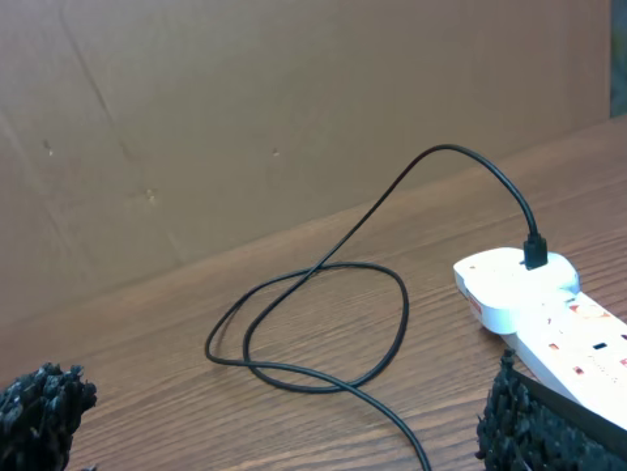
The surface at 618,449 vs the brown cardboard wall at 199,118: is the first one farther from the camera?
no
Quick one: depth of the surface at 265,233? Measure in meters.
approx. 0.643 m
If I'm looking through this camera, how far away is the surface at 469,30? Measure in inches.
approx. 22.4 in
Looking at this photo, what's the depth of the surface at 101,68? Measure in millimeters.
approx. 530 mm
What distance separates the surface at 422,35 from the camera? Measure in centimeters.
approx. 56.3 cm
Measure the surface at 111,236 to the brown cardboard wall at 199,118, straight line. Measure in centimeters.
approx. 22.2 cm
